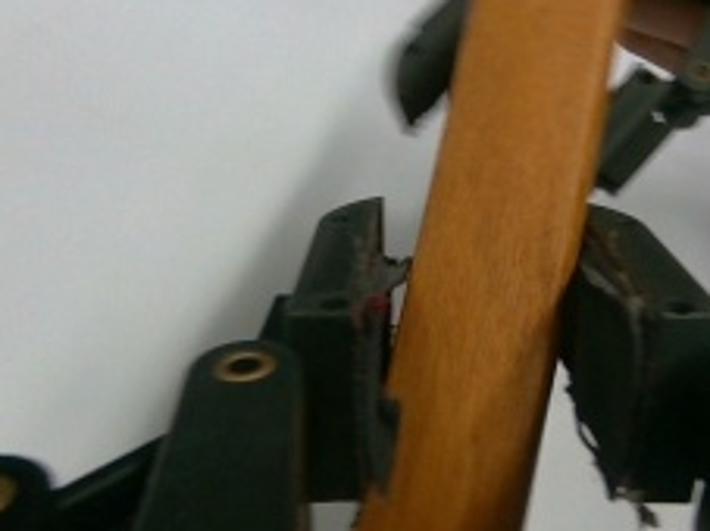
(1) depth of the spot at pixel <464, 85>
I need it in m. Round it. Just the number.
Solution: 0.09
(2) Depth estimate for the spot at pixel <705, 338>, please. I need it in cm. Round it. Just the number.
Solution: 7
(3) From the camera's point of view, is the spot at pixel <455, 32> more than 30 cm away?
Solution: No
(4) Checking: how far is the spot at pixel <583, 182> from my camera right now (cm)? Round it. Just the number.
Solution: 9
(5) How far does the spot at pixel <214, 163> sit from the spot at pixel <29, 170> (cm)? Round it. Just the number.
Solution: 8
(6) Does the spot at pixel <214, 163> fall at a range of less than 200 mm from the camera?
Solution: No
